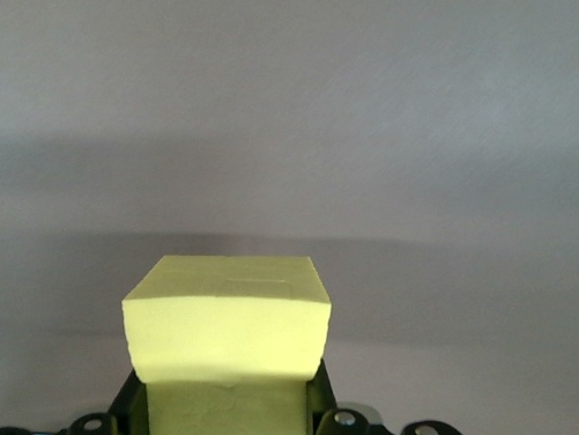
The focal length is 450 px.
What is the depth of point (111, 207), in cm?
26.1
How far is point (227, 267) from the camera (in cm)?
16.5
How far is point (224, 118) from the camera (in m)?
0.252
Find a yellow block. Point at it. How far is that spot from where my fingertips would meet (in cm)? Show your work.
Where the fingertips would meet: at (230, 378), depth ≈ 16.4 cm
Yellow block: at (227, 330), depth ≈ 13.4 cm
Ahead = object depth − fingertip depth = 13.4 − 16.4 = -3.0 cm
Right of the fingertips ≈ 0.1 cm
Down from the fingertips ≈ -2.6 cm
Distance = √(ahead² + right² + down²) = √((-3.0)² + 0.1² + (-2.6)²) = 4.0 cm
